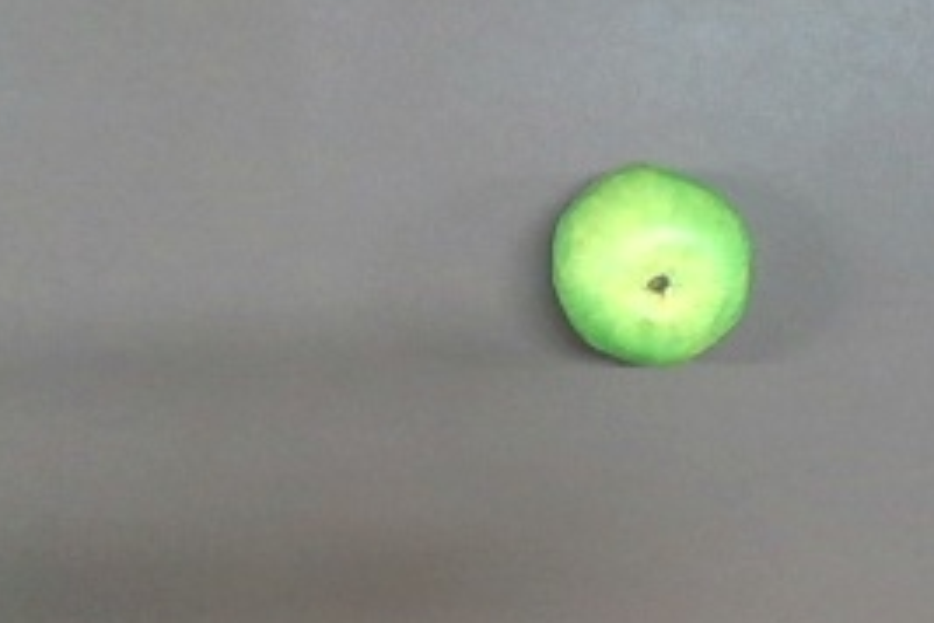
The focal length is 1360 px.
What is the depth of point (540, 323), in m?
0.576
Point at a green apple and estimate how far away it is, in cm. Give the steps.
Location: (652, 250)
Endpoints: (554, 264), (750, 264)
Apparent size = 750 - 554 = 196 px
Physical size ~ 7.4 cm
Depth = focal length * physical size / apparent size = 1360 * 7.4 / 196 = 51.3 cm
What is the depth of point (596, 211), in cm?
51.4
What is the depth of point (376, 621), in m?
0.607
